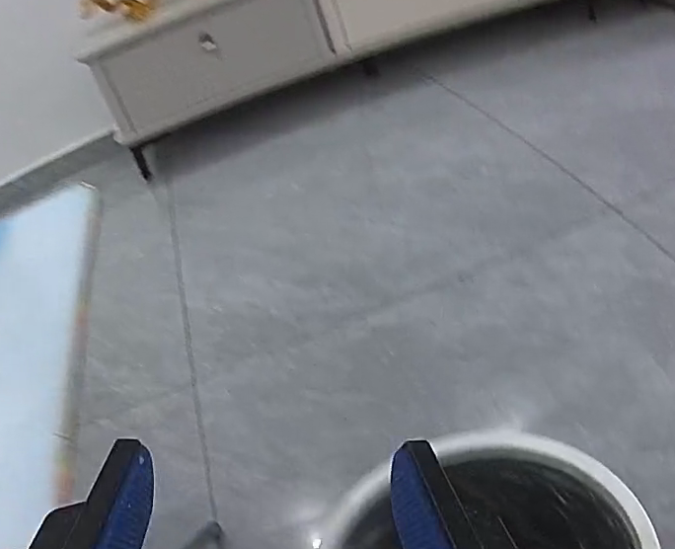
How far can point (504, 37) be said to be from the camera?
180.3 centimetres

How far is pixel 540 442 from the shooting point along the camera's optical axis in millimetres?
439

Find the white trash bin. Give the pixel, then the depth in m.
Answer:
(567,511), 0.437 m

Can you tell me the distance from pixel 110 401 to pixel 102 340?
0.182 meters

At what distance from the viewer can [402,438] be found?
0.798 meters

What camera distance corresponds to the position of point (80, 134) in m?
1.826

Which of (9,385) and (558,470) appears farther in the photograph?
(558,470)

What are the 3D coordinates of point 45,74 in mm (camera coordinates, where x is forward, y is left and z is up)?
(1680, 897, 641)

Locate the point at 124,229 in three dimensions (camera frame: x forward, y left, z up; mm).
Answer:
(1470, 534, 117)

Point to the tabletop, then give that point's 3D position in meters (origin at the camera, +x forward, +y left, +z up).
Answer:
[4, 326], at (0.379, 0.232, -0.035)

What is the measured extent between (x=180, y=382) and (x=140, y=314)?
0.794 ft

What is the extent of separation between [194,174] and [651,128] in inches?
45.66

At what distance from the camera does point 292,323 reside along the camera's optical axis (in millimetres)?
1035

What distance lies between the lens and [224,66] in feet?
5.099

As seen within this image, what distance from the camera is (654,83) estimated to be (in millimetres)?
1378

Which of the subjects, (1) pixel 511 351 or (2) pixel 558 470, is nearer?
(2) pixel 558 470

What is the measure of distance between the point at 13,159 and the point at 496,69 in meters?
1.554

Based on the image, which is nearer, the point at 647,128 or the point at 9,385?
the point at 9,385

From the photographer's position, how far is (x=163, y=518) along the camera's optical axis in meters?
0.777
